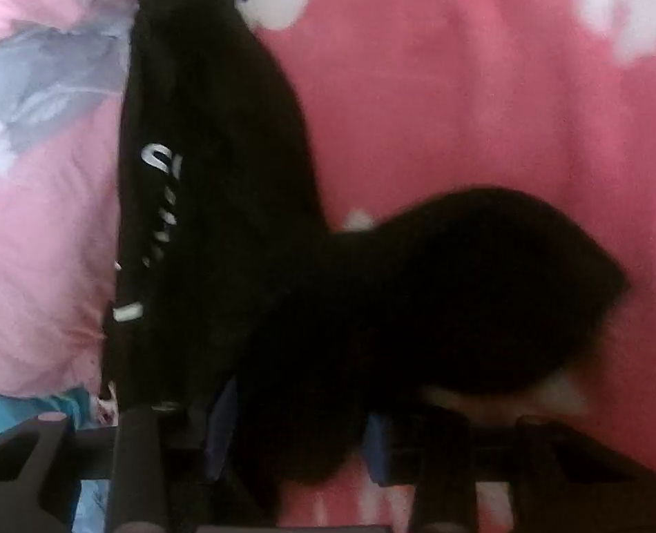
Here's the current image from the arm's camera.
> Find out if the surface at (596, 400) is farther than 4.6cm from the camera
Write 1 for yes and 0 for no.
1
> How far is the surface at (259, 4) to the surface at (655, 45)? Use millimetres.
252
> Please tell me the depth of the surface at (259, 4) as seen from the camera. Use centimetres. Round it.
29
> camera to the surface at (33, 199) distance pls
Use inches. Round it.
18
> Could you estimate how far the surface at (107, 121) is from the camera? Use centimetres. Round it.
46
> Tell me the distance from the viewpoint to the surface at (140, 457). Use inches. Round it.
3
